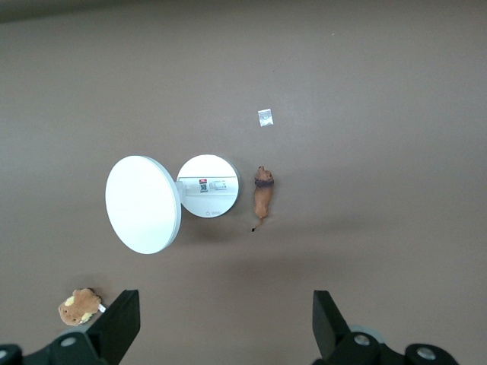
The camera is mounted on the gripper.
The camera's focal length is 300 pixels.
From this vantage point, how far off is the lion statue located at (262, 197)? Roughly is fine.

about 20 inches

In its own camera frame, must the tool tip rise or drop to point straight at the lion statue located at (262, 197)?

up

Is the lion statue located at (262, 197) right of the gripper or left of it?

right

